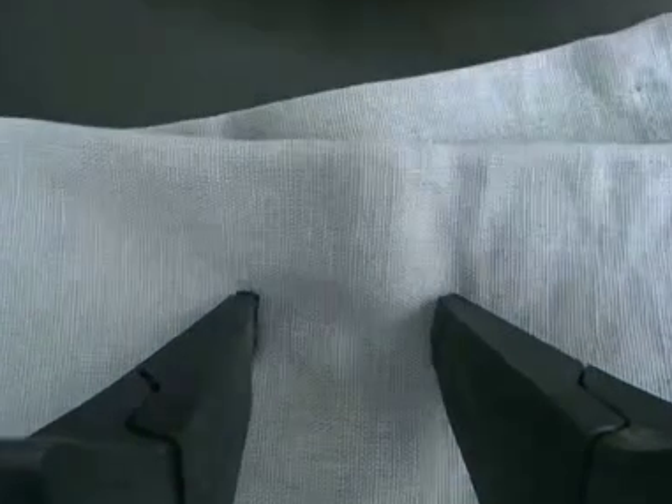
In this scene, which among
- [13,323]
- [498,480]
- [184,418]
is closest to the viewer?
[184,418]

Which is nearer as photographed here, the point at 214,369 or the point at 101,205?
the point at 214,369

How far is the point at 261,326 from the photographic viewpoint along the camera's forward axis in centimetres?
11.1

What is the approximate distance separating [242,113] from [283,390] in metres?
0.056

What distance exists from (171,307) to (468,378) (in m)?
0.056

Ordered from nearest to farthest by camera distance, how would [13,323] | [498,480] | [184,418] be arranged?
1. [184,418]
2. [498,480]
3. [13,323]

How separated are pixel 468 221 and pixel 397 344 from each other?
0.090 ft

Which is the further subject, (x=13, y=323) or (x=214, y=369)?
(x=13, y=323)

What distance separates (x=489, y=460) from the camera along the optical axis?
0.088 metres

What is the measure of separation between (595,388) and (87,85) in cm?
11.0

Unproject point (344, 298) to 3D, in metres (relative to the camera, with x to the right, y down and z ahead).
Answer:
(0.002, 0.009, 0.110)

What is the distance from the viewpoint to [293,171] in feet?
0.360

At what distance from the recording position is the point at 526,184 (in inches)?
4.49

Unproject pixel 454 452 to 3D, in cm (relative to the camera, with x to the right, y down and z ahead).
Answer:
(2.2, 3.8, 11.0)

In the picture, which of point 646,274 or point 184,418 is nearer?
point 184,418

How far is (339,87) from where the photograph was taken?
0.392 feet

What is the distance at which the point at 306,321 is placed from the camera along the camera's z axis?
11.1 cm

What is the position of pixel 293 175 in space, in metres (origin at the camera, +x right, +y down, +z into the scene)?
(-0.008, -0.015, 0.110)

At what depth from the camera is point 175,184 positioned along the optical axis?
11.0 centimetres

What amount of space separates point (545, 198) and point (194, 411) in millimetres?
81

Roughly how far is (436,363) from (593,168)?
50 millimetres

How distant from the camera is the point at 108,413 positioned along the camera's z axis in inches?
2.45

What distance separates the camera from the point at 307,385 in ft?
0.362
